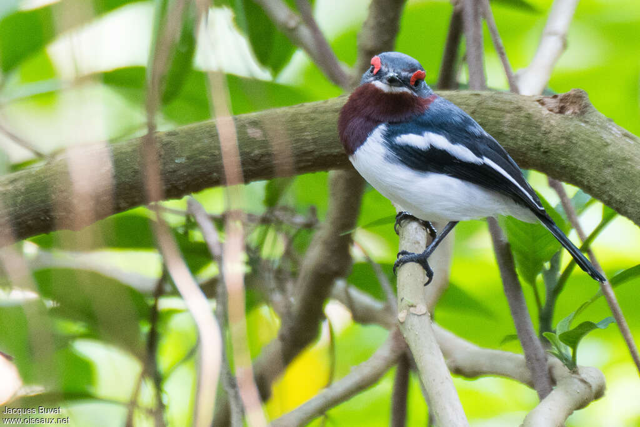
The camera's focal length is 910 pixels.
(1) Work out how far the bird at (434, 157) is from the blurred branch at (449, 342).
Solution: 3.3 inches
(2) Work out how far the point at (620, 87) is from the thin twig at (520, 312).
Solution: 7.3 inches
(3) Work out how far the point at (337, 134) is from the point at (469, 189).
Solution: 1.9 inches
(4) 5 inches: is the bird at (434, 157) farther than that from the camera?
Solution: Yep
(5) Tell me which of the thin twig at (520, 312) and the blurred branch at (449, 342) is more distant from the lens.
Solution: The blurred branch
